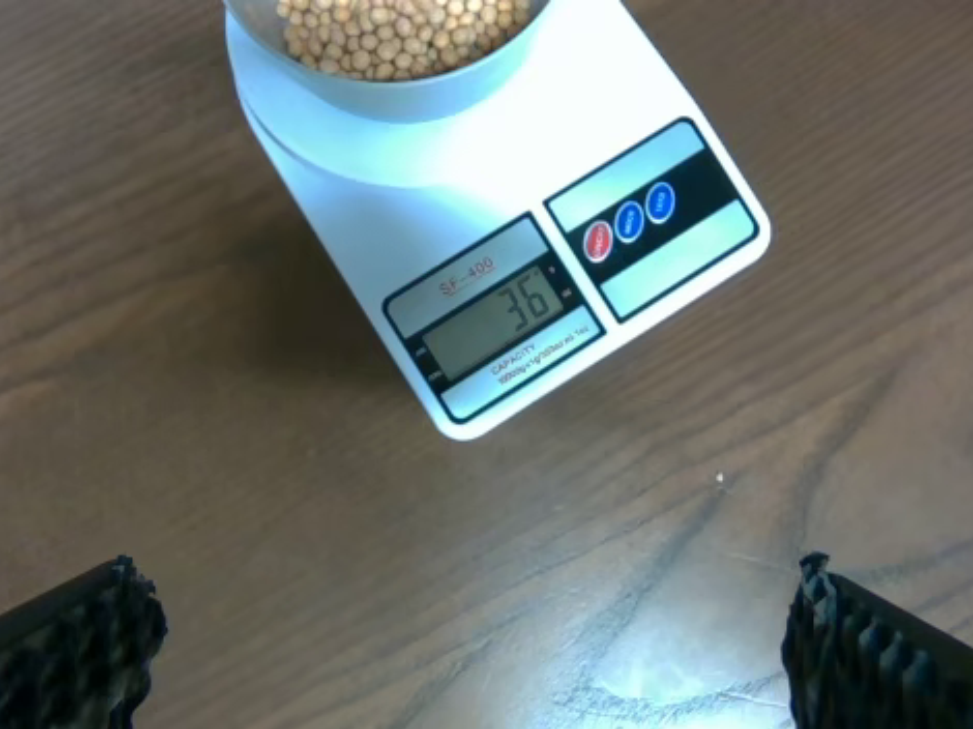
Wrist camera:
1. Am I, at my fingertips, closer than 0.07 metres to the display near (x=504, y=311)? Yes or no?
no
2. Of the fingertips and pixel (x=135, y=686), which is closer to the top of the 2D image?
the fingertips
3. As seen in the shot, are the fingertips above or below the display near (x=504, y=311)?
below
